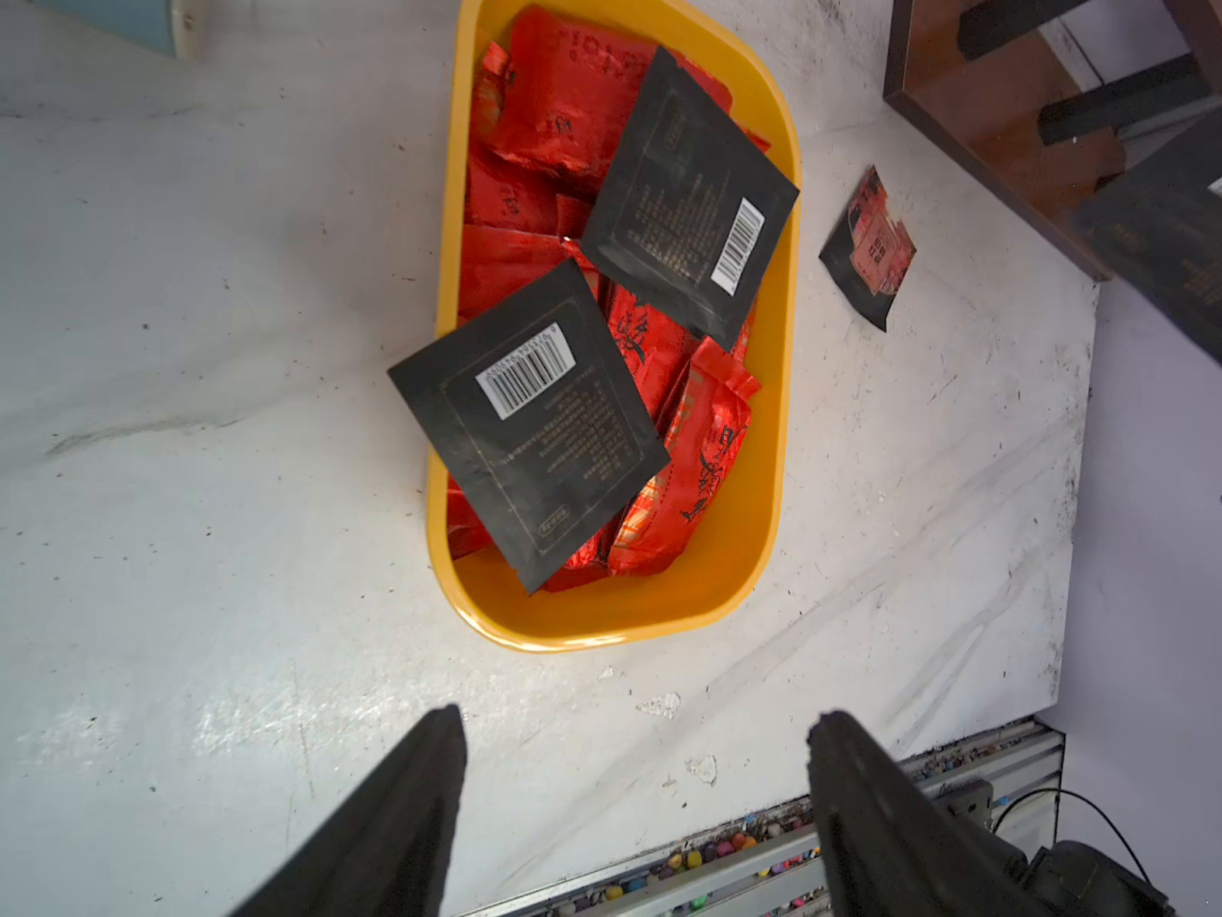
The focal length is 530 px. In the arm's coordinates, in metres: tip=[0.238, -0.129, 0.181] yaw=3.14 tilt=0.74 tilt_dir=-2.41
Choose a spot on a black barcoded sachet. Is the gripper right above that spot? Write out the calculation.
Black barcoded sachet: at (519, 393)
Spot straight below the gripper: (479, 602)
Gap right in the image: about 0.013 m
Gap up in the image: about 0.066 m
Image right, in the arm's axes = (cos(yaw), sin(yaw)) = (cos(3.14), sin(3.14)) = (-1.000, 0.002)
Image up, in the arm's axes = (-sin(yaw), cos(yaw)) = (-0.002, -1.000)
Move = gap right * image right + gap up * image up = 0.013 * (-1.000, 0.002) + 0.066 * (-0.002, -1.000) = (-0.013, -0.066) m
Target = tip + move = (0.238, -0.129) + (-0.013, -0.066) = (0.225, -0.195) m
Length of the move = sqrt((-0.013)^2 + (-0.066)^2) = 0.067 m
Lined up (within 0.02 m)? 0.067 >= 0.02, so no
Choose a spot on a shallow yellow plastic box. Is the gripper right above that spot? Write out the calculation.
Shallow yellow plastic box: at (612, 610)
Spot straight below the gripper: (479, 602)
Gap right in the image: about 0.063 m
Gap up in the image: about -0.018 m
Image right, in the arm's axes = (cos(yaw), sin(yaw)) = (cos(3.14), sin(3.14)) = (-1.000, 0.002)
Image up, in the arm's axes = (-sin(yaw), cos(yaw)) = (-0.002, -1.000)
Move = gap right * image right + gap up * image up = 0.063 * (-1.000, 0.002) + (-0.018) * (-0.002, -1.000) = (-0.063, 0.018) m
Target = tip + move = (0.238, -0.129) + (-0.063, 0.018) = (0.175, -0.111) m
Length of the move = sqrt((-0.063)^2 + 0.018^2) = 0.066 m
Lined up (within 0.02 m)? 0.066 >= 0.02, so no
